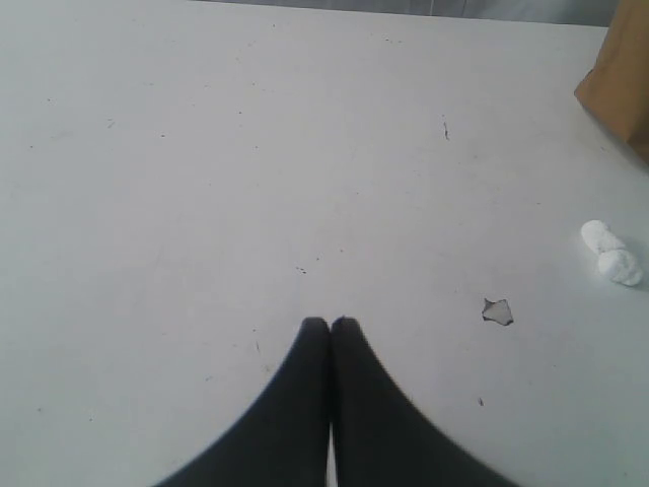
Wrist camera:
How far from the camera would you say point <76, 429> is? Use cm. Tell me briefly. Around 28.7 centimeters.
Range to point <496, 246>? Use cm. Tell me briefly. Around 39.3 centimeters.
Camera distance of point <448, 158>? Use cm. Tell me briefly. Around 47.0 centimeters.
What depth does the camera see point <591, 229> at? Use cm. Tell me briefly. Roughly 39.4 centimeters from the viewpoint.
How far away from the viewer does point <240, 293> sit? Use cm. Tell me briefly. It's 35.4 centimeters away.
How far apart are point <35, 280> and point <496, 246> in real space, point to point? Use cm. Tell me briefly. It's about 34.2 centimeters.
